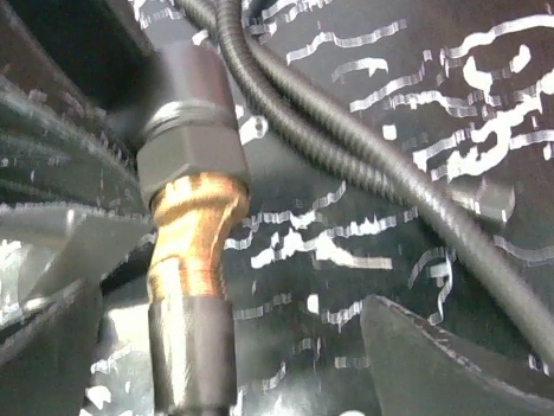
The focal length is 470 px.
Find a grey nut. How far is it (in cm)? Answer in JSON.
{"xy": [188, 149], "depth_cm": 11.3}
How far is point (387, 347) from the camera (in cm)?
12.1
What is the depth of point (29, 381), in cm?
9.6
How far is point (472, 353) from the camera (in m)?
0.092
